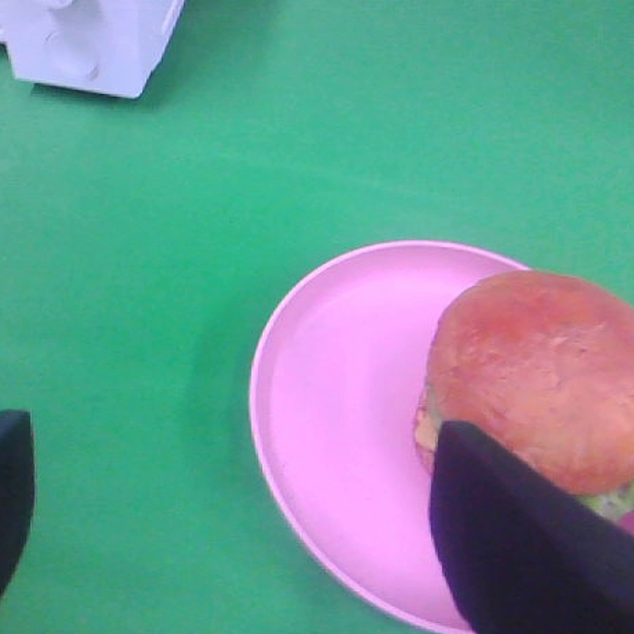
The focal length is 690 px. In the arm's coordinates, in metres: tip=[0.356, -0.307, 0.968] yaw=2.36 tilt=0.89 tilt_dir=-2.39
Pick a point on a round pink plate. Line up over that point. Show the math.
Round pink plate: at (351, 394)
Where the gripper would land: (204, 606)
Gap right in the picture ≈ 0.077 m
Gap up in the picture ≈ 0.103 m
Picture right, in the arm's axes = (cos(yaw), sin(yaw)) = (cos(2.36), sin(2.36)) = (-0.710, 0.704)
Picture up, in the arm's axes = (-sin(yaw), cos(yaw)) = (-0.704, -0.710)
Move = gap right × picture right + gap up × picture up = 0.077 × (-0.710, 0.704) + 0.103 × (-0.704, -0.710) = (-0.127, -0.019) m
Goal = tip + move = (0.356, -0.307) + (-0.127, -0.019) = (0.229, -0.326) m
Length of the move = √((-0.127)² + (-0.019)²) = 0.128 m
Lined up before moving (within 0.02 m)? 0.128 ≥ 0.02, so no
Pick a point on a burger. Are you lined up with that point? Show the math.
Burger: at (551, 379)
Where the gripper would land: (204, 606)
Gap right in the picture ≈ 0.137 m
Gap up in the picture ≈ 0.077 m
Picture right, in the arm's axes = (cos(yaw), sin(yaw)) = (cos(2.36), sin(2.36)) = (-0.710, 0.704)
Picture up, in the arm's axes = (-sin(yaw), cos(yaw)) = (-0.704, -0.710)
Move = gap right × picture right + gap up × picture up = 0.137 × (-0.710, 0.704) + 0.077 × (-0.704, -0.710) = (-0.151, 0.042) m
Goal = tip + move = (0.356, -0.307) + (-0.151, 0.042) = (0.205, -0.265) m
Length of the move = √((-0.151)² + 0.042²) = 0.157 m
Lined up (within 0.02 m)? 0.157 ≥ 0.02, so no
